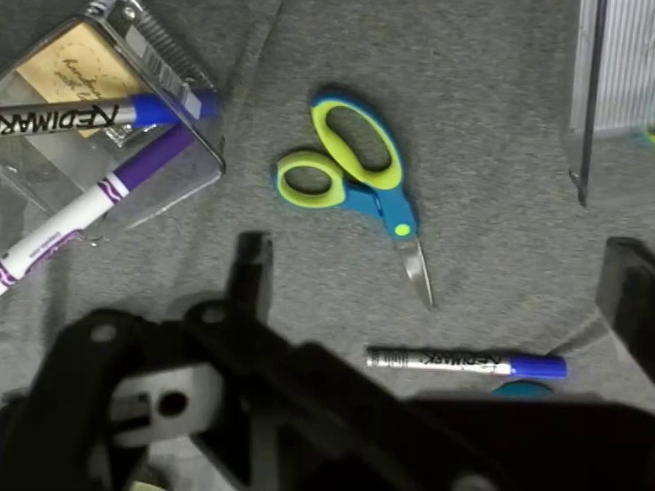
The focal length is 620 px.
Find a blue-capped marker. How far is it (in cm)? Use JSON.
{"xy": [462, 363], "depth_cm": 51.9}
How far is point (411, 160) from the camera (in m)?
0.396
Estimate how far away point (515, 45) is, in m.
0.347
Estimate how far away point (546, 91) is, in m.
0.365
